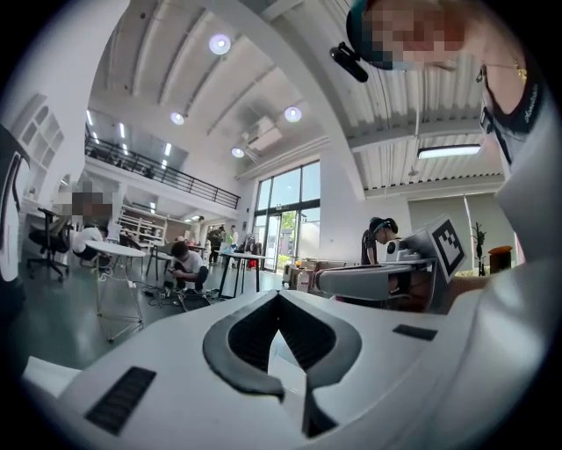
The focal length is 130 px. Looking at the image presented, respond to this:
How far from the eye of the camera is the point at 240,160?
23.196 feet

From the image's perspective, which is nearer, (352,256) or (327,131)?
(327,131)

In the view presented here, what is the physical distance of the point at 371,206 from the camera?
304.2 centimetres

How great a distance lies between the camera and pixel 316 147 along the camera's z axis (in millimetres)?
4425

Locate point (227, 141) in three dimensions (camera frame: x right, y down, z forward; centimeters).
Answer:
(-252.6, -413.4, 594.5)

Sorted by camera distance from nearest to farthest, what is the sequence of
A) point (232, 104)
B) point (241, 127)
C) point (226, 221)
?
point (232, 104) → point (241, 127) → point (226, 221)

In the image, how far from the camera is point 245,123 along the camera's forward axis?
15.985ft

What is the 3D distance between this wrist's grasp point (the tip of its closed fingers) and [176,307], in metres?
1.888

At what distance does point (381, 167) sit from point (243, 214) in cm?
583.8

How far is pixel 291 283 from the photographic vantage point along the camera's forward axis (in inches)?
126.79

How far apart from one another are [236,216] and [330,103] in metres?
6.428

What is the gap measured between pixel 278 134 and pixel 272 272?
538.0 cm

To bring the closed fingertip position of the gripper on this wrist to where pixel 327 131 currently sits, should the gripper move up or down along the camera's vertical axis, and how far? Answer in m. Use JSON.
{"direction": "up", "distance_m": 1.218}

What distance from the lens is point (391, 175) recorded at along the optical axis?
2317mm

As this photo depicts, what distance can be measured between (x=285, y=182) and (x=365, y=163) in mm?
3806

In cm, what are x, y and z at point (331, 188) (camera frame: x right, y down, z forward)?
(168.8, -106.4, 389.0)

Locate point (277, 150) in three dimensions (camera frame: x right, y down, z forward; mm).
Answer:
(27, -3132, 5351)

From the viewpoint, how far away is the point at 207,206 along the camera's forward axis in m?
5.709

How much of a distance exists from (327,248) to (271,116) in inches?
206.29

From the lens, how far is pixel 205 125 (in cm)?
491.9

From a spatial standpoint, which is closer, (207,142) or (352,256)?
(352,256)

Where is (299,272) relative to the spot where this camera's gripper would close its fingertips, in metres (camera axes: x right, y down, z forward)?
(0.552, 1.177, 3.042)

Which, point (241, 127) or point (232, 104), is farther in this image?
point (241, 127)

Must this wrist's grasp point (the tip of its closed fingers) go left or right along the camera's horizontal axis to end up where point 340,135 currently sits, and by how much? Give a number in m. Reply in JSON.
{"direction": "right", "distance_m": 0.816}

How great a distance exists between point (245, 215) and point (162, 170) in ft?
14.180

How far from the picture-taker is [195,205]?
5.279 meters

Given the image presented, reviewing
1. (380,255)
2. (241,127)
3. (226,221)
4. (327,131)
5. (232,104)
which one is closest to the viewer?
(327,131)
